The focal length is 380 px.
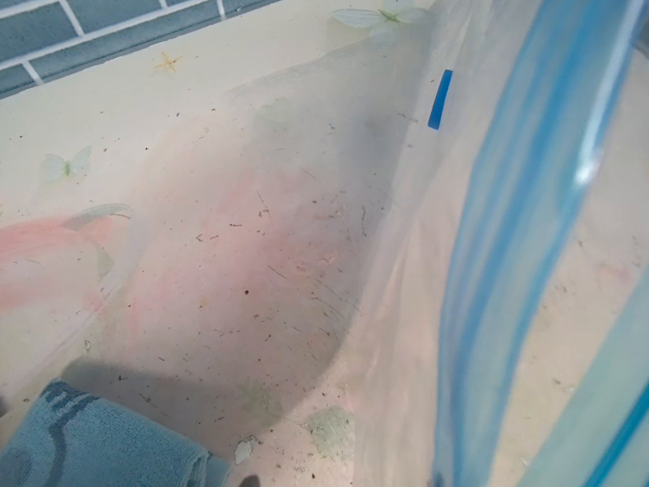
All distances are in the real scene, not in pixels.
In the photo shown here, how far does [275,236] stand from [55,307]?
0.547 ft

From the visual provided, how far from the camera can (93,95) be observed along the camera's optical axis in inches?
15.65

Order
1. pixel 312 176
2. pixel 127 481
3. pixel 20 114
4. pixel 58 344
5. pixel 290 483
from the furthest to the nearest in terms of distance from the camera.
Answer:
pixel 20 114 > pixel 312 176 > pixel 58 344 > pixel 290 483 > pixel 127 481

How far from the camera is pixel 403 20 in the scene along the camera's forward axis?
0.448 m

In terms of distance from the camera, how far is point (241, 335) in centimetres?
27.8

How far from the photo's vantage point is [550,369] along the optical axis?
25.5cm

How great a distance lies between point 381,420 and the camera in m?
0.248

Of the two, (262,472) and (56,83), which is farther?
(56,83)

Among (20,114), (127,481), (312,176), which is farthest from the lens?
(20,114)

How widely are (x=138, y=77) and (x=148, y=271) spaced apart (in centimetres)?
21.2

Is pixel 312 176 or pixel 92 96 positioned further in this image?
pixel 92 96

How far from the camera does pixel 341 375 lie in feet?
0.863

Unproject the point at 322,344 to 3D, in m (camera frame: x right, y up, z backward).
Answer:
(-0.001, -0.069, -0.273)

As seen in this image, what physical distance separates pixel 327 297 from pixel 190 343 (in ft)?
0.336

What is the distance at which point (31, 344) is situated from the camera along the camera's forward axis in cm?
28.0

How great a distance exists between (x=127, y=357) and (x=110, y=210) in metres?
0.123

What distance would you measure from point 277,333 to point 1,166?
290 mm

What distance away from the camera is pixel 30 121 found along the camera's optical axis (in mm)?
382

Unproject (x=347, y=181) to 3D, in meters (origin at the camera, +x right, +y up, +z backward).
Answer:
(0.021, 0.049, -0.340)

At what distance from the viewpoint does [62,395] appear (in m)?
0.237

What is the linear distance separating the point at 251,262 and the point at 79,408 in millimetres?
137

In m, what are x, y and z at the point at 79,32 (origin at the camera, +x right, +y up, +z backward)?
(-0.254, 0.204, -0.425)

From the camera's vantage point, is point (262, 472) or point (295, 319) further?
point (295, 319)
